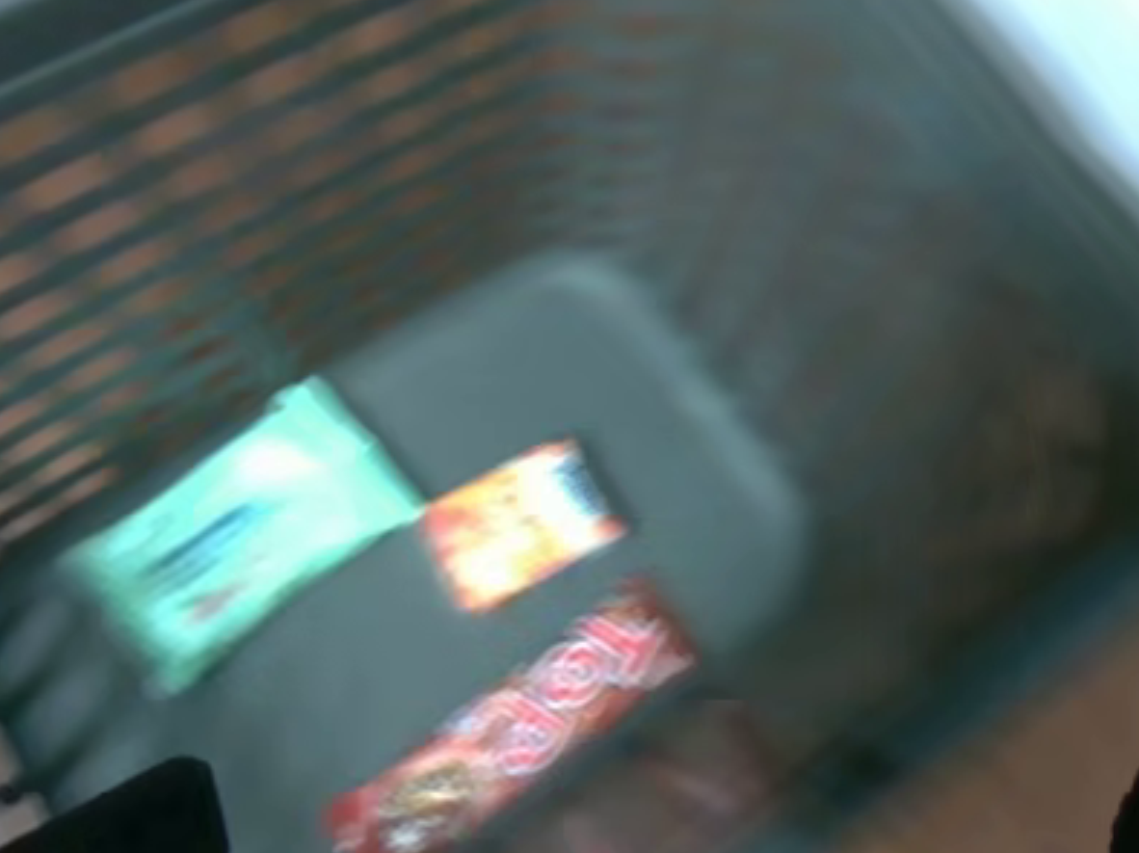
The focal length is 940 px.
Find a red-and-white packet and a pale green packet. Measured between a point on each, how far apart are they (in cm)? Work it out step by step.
Red-and-white packet: pixel (409, 813), depth ≈ 40.4 cm
Pale green packet: pixel (293, 495), depth ≈ 42.6 cm
Difference in the image plane ≈ 14.9 cm
Depth difference = 42.6 − 40.4 = 2.2 cm
Straight-line distance = √(difference in the image plane² + depth difference²) = √(14.9² + 2.2²) = 15.1 cm
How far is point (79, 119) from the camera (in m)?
0.262
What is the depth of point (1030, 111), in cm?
25.3
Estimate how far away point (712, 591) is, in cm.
45.7
